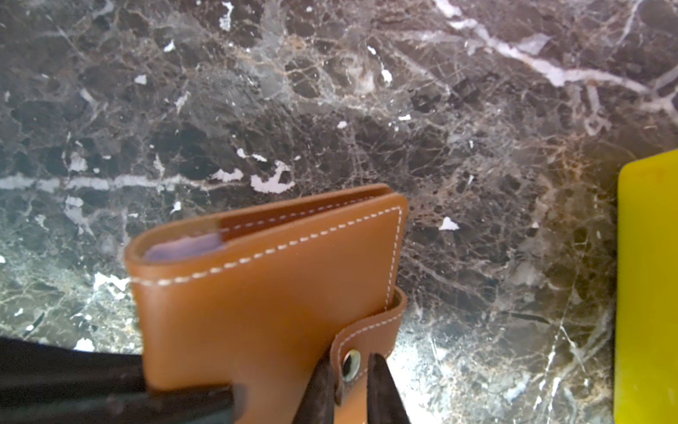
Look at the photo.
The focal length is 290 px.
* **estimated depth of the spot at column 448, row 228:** 134 millimeters
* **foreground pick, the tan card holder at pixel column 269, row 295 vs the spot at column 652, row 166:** the tan card holder at pixel column 269, row 295
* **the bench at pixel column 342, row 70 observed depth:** 134 millimeters
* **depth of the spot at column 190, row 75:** 141 millimeters
